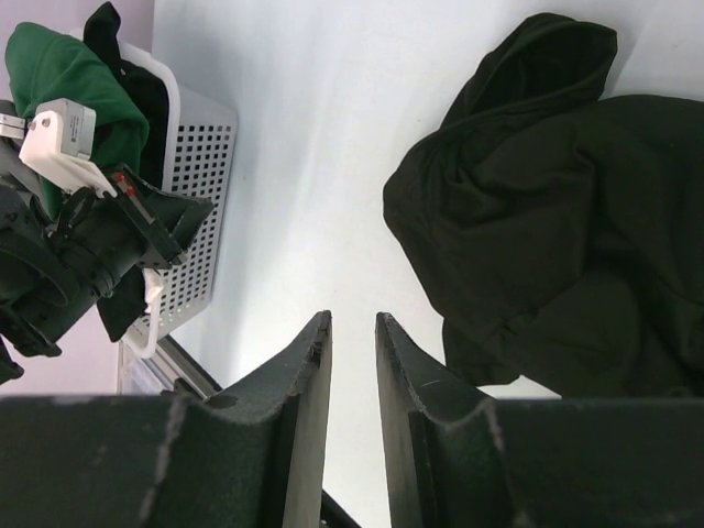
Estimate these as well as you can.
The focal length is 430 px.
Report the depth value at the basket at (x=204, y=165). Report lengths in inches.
Roughly 18.4 in.
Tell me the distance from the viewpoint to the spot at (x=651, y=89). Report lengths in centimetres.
Roughly 25.9 cm.
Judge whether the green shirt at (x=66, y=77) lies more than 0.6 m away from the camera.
No.
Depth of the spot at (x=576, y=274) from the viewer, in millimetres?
Roughly 248 mm.
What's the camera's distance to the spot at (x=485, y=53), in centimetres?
Roughly 31.6 cm.
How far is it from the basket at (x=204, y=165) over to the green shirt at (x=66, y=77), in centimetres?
Roughly 14.3 cm.
